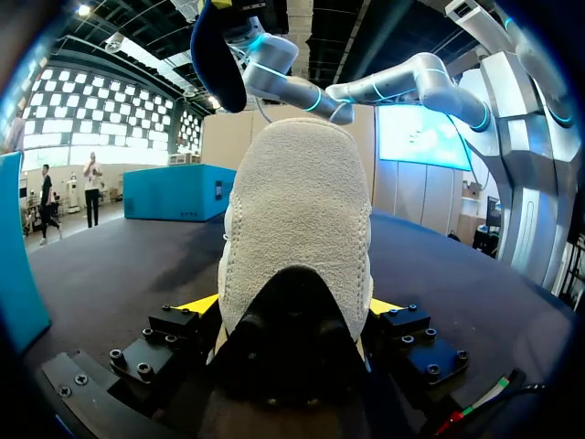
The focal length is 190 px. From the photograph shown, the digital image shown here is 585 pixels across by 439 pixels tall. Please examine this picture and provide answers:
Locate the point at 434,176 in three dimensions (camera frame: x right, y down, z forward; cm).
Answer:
(191.6, -62.7, 199.7)

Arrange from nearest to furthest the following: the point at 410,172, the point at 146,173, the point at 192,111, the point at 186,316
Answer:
the point at 186,316, the point at 146,173, the point at 410,172, the point at 192,111

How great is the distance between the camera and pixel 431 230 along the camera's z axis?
0.458 metres

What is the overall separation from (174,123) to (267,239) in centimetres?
729.5

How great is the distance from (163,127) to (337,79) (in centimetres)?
578.1

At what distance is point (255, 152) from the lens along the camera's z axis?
9.0cm

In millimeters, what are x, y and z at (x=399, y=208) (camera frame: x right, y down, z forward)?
(1384, -203, 2171)

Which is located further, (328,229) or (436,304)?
(436,304)

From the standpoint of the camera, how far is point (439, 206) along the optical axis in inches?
81.36

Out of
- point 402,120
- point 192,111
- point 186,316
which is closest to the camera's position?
point 186,316

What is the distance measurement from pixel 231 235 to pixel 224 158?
269.3cm

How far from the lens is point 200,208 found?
43.0 centimetres

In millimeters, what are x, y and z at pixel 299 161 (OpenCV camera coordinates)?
(4, -29, 86)

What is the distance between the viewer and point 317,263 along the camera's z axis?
0.077 metres

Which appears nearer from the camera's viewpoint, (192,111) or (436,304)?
(436,304)

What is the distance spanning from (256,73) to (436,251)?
0.569 m

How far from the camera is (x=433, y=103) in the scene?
345 mm

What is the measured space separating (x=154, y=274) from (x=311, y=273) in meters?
0.196

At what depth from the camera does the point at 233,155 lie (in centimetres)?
242.8

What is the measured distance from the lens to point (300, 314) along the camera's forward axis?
6.6 centimetres

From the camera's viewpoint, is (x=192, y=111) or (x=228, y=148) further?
(x=192, y=111)

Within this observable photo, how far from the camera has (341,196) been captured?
8.5 cm

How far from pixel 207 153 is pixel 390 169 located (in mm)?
2449
